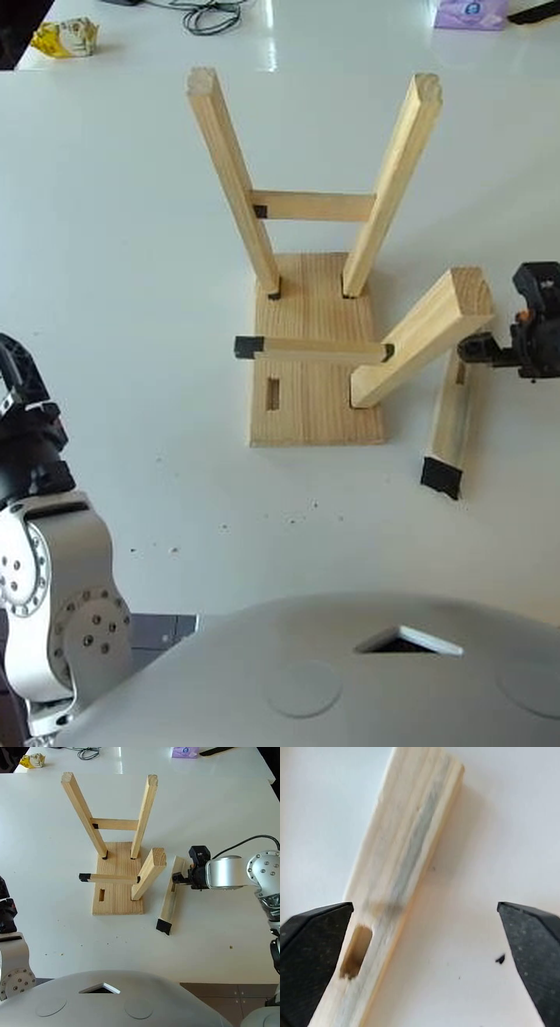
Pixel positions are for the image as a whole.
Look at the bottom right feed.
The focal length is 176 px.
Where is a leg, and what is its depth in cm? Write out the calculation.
Position in the image: (400, 874)
Endpoints: (351, 879), (411, 899)
Apparent size = √((411 − 351)² + (899 − 879)²) = 63 px
True size ≈ 3.7 cm
Depth = focal length × true size ÷ apparent size = 176 × 3.7 ÷ 63 = 10.3 cm
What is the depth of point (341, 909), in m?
0.086
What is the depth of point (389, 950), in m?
0.104
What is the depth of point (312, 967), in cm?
6.7
